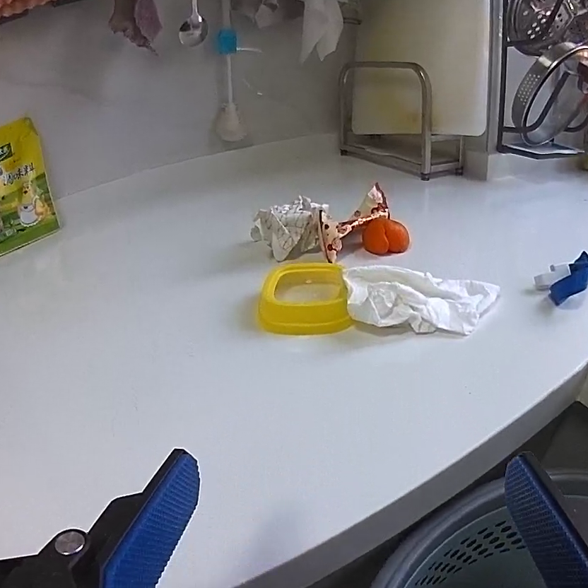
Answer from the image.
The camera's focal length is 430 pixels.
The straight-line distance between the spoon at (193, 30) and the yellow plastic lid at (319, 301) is 467 mm.
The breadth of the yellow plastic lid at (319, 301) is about 57 mm.
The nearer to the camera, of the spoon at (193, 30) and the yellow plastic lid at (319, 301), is the yellow plastic lid.
